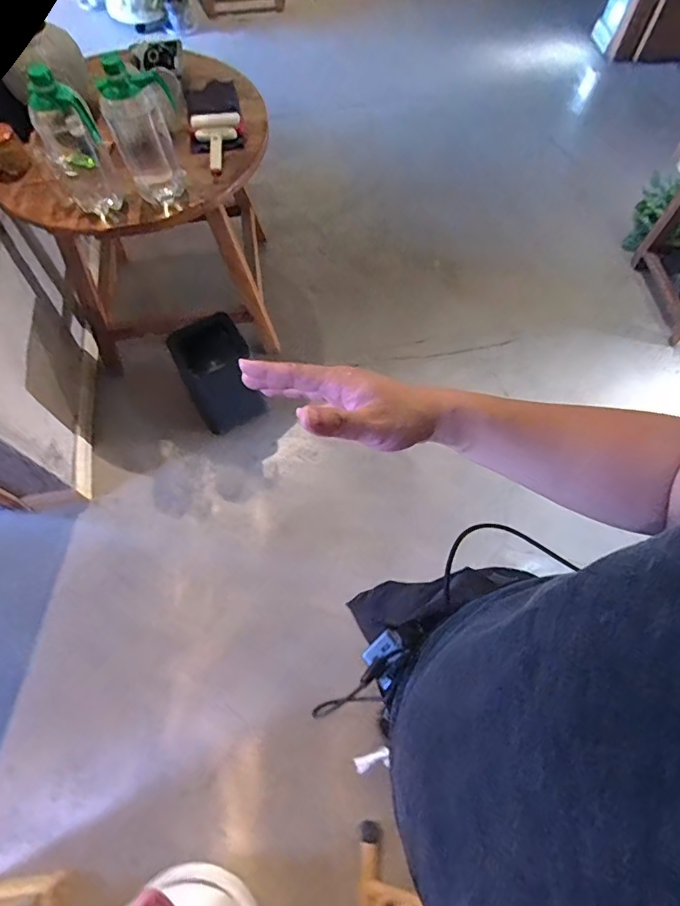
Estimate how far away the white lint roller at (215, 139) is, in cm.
126.7
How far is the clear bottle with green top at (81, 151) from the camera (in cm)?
106.2
